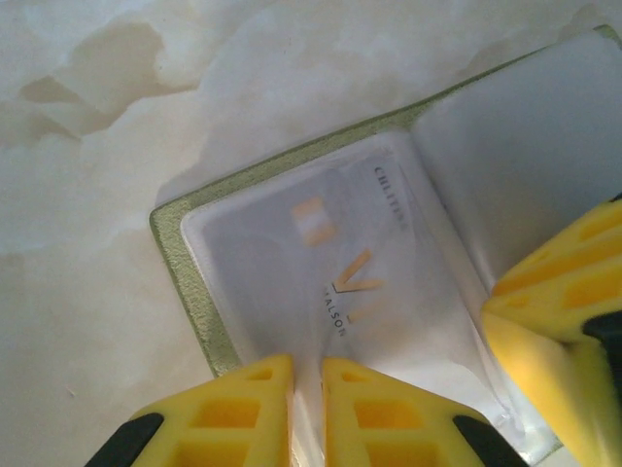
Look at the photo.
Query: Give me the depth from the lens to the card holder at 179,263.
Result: 10.1 centimeters
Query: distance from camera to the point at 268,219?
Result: 9.9 centimeters
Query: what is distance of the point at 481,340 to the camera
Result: 9.9 centimeters
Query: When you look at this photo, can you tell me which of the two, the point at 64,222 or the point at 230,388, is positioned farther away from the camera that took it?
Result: the point at 64,222
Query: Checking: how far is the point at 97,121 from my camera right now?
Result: 10.3 centimeters
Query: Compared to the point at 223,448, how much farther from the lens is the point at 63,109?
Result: 4.5 centimeters
